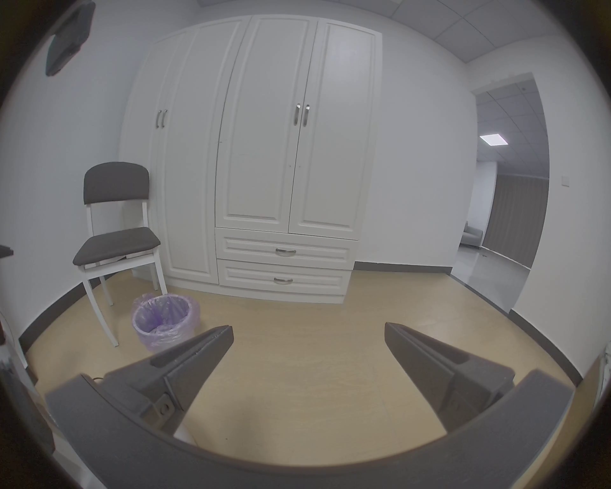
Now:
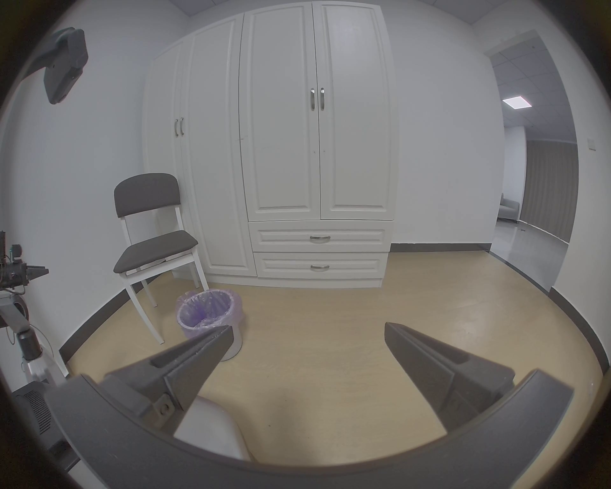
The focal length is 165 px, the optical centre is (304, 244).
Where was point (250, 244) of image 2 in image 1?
[215, 250]
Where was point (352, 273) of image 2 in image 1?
[315, 289]
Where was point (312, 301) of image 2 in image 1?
[273, 314]
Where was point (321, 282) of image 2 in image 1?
[284, 295]
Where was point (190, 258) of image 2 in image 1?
[151, 259]
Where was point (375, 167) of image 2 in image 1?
[346, 188]
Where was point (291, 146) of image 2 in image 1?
[268, 157]
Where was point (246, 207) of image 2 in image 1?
[215, 211]
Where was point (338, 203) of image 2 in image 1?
[306, 218]
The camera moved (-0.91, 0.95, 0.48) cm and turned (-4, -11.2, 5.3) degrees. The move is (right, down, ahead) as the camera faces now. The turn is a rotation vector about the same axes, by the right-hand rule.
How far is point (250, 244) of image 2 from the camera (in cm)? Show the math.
Match in image 1: (215, 250)
Lens distortion: too large to triangulate
Estimated depth ≈ 94.7 cm
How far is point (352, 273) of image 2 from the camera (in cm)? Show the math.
Match in image 1: (315, 289)
Lens distortion: small
Corrected for the turn = (315, 289) rotated by (4, 11.2, -5.3) degrees = (351, 275)
Parallax in y = 275 - 273 = 2 px, too small to triangulate
Estimated depth ≈ 96.2 cm
